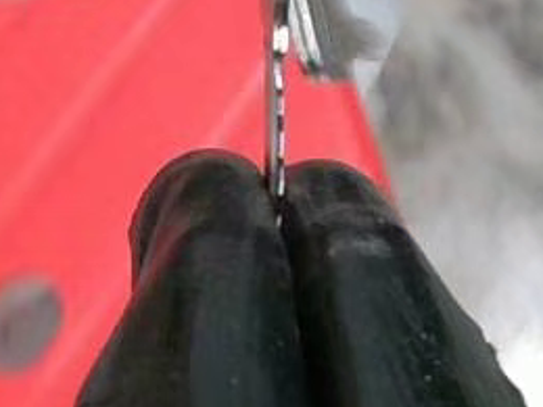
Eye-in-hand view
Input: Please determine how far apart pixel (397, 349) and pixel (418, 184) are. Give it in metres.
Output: ~0.704 metres
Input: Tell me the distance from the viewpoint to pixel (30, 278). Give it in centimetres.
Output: ~26.0 centimetres
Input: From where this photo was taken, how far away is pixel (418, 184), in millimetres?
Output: ~755 millimetres
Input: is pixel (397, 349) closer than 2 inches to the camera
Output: no
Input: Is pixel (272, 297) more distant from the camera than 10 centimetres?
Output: no
